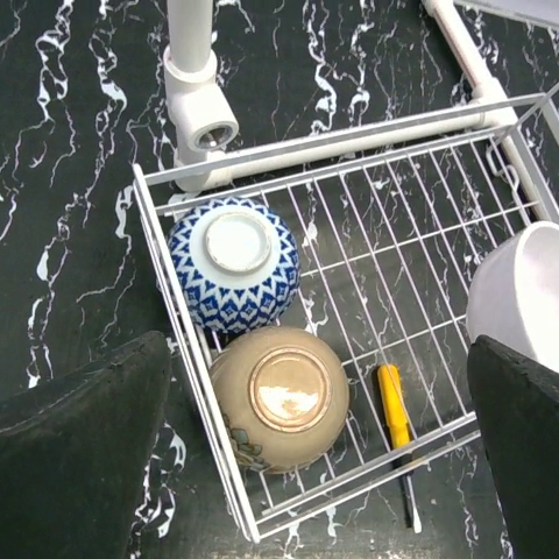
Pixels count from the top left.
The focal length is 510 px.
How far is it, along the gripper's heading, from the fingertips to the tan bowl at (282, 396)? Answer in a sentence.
Counting only the direction the gripper points, the tan bowl at (282, 396) is ahead of the jaw tips by 3.1 inches.
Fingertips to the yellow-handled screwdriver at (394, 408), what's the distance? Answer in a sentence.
The straight-line distance between the gripper tips and the yellow-handled screwdriver at (394, 408) is 13.0 inches.
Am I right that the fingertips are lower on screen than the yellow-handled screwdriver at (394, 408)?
No.
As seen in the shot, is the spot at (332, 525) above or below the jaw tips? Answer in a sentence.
The spot at (332, 525) appears below the jaw tips in the shot.
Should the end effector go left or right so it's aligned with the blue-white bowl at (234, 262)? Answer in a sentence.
To line up with the blue-white bowl at (234, 262), the gripper must shift left.
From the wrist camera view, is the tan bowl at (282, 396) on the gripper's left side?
Yes
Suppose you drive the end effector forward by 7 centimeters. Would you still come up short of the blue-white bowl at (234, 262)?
Yes
